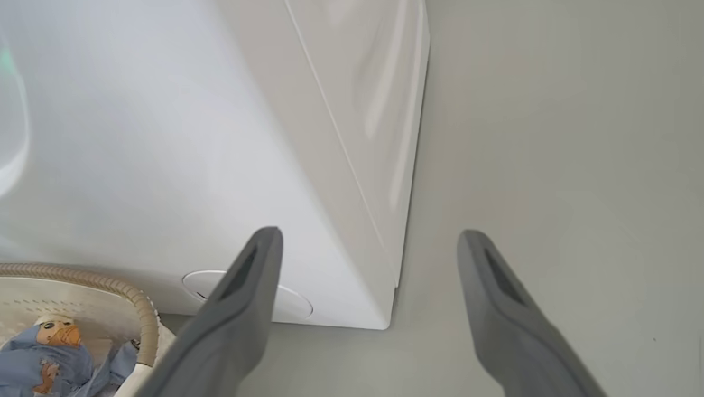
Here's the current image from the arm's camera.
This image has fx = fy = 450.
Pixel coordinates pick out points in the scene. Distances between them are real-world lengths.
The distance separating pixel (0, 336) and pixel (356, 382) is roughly 34.7 centimeters.
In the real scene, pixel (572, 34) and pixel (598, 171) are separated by 22.3 centimeters, point to point.
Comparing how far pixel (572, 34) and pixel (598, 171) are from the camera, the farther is pixel (572, 34).
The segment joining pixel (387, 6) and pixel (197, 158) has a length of 22.9 centimeters.
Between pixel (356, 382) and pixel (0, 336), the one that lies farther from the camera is pixel (0, 336).
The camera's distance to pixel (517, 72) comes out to 53.4 centimeters.
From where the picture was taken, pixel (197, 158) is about 21.2 centimeters away.
